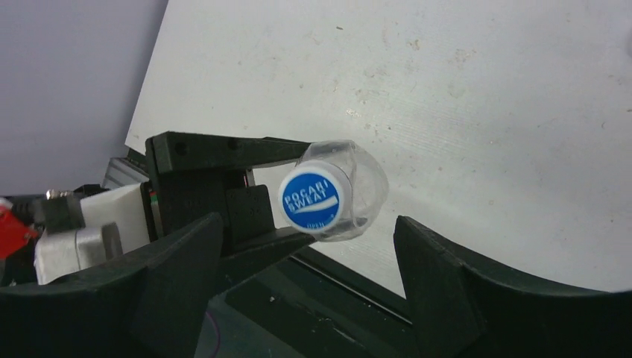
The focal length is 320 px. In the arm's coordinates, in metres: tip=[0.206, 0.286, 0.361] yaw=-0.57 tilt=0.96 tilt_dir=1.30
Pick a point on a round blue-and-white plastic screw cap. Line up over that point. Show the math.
Round blue-and-white plastic screw cap: at (314, 190)
Spot straight below the gripper: (307, 218)
Offset right in the picture ~ 0.009 m
Offset up in the picture ~ 0.013 m
Picture right, in the arm's axes = (cos(yaw), sin(yaw)) = (cos(-0.57), sin(-0.57)) = (0.842, -0.540)
Picture up, in the arm's axes = (-sin(yaw), cos(yaw)) = (0.540, 0.842)
Move = offset right * picture right + offset up * picture up = 0.009 * (0.842, -0.540) + 0.013 * (0.540, 0.842) = (0.015, 0.006) m
Goal = tip + move = (0.206, 0.286) + (0.015, 0.006) = (0.221, 0.292) m
Distance to move = sqrt(0.015**2 + 0.006**2) = 0.016 m
Lined up before the move (within 0.02 m)? 0.016 < 0.02, so yes
